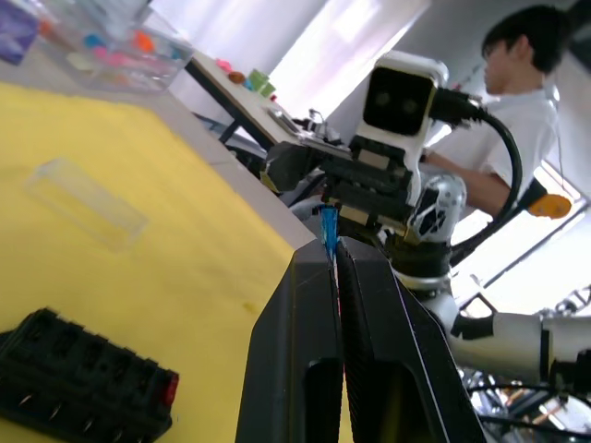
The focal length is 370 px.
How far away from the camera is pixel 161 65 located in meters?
0.679

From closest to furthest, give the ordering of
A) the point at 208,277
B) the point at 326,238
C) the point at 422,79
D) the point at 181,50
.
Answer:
the point at 326,238 → the point at 422,79 → the point at 208,277 → the point at 181,50

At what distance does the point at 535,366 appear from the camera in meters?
0.338

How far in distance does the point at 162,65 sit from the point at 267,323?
2.395ft

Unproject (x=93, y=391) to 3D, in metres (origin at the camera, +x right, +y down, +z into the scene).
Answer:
(-0.099, 0.088, 0.180)

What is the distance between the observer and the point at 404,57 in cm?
23.5

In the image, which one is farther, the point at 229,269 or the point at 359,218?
the point at 229,269

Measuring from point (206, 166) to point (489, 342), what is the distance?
48.4cm

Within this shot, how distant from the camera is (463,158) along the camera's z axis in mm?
1017

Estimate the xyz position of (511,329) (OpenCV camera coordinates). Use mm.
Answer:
(217, 113, 354)

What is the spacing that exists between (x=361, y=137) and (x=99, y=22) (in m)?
0.491

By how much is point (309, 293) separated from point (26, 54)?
604 mm

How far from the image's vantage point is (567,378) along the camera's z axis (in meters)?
0.312

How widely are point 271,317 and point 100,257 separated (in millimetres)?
264

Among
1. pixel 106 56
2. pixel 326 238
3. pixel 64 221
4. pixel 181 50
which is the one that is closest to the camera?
pixel 326 238

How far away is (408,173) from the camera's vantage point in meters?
0.232

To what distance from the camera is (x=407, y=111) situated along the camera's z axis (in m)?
0.236

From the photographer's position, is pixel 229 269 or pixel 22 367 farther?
pixel 229 269

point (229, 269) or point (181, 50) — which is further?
point (181, 50)

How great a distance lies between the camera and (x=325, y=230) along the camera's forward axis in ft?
0.313

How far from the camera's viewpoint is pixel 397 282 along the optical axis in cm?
7.4

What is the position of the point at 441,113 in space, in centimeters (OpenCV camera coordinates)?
(9.8, -6.8, 23.6)

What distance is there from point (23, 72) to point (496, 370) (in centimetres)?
64.0
